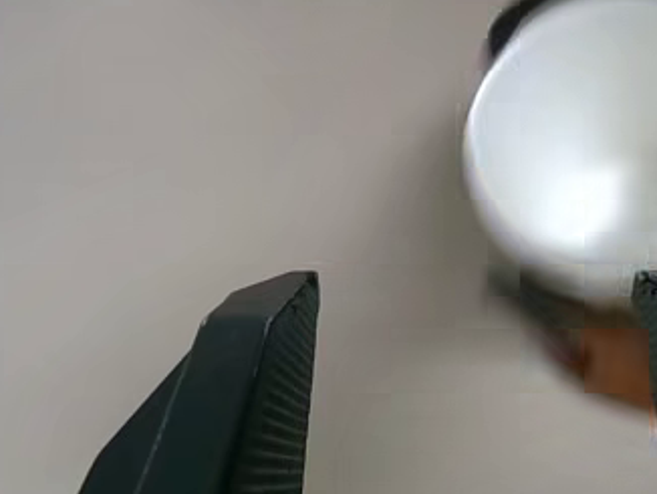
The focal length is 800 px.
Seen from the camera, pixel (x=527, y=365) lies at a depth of 280 mm.
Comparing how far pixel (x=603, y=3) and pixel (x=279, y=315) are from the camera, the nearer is pixel (x=279, y=315).
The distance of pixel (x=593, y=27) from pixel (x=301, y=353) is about 158 mm.
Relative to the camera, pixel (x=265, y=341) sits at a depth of 76 mm.
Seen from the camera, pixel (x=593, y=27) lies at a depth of 211 mm.
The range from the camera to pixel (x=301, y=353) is 92 mm.
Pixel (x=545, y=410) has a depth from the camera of 272 mm.
